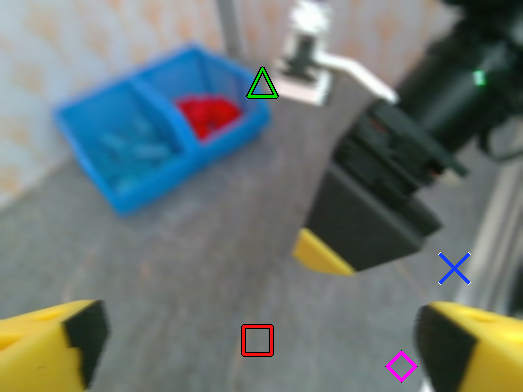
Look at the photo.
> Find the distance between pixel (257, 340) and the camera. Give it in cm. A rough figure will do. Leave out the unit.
37
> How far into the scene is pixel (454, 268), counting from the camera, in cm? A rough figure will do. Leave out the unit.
39
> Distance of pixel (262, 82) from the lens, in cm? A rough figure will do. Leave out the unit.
74
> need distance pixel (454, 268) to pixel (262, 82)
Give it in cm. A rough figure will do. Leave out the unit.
54
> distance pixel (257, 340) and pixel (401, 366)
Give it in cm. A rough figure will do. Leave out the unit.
16
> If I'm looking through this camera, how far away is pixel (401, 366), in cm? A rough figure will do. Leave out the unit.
33
